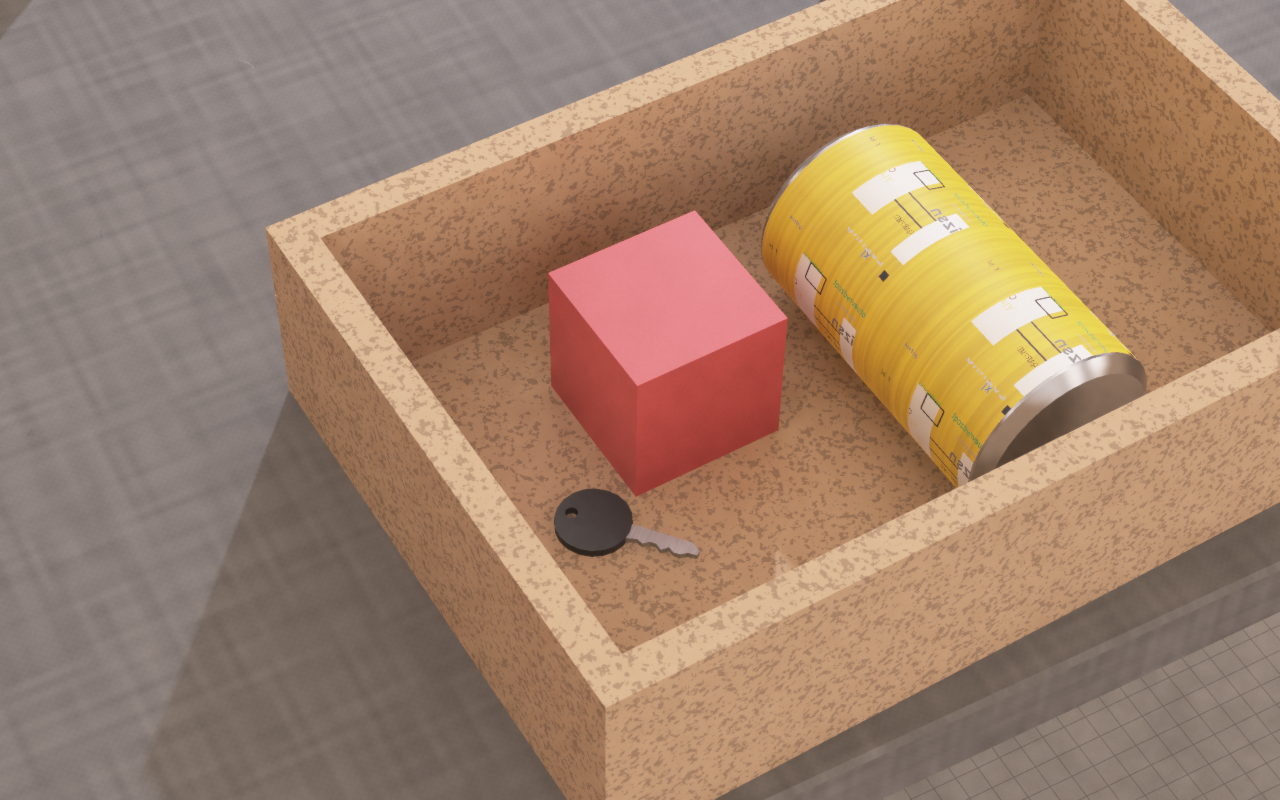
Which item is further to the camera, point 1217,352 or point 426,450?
point 1217,352

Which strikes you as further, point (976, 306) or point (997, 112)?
point (997, 112)

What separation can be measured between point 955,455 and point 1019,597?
0.153 feet

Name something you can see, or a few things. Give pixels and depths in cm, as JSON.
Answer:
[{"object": "can", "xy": [940, 303], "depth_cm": 75.6}]

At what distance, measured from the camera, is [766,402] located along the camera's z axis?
0.789m

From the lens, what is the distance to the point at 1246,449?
2.467 ft

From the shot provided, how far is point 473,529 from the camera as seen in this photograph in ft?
2.270

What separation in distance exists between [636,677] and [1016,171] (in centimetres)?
30.2

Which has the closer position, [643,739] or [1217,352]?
[643,739]

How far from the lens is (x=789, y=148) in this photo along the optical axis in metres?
0.852

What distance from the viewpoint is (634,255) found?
0.780 m

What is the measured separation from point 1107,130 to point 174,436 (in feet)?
1.092

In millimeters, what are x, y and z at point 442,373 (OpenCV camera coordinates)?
(-64, -9, 818)

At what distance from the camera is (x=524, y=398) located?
31.95 inches

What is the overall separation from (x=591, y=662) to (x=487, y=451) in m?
0.152

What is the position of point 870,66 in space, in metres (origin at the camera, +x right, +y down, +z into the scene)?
(0.077, -0.112, 0.845)

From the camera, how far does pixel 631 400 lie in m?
0.755

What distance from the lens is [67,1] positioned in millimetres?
938
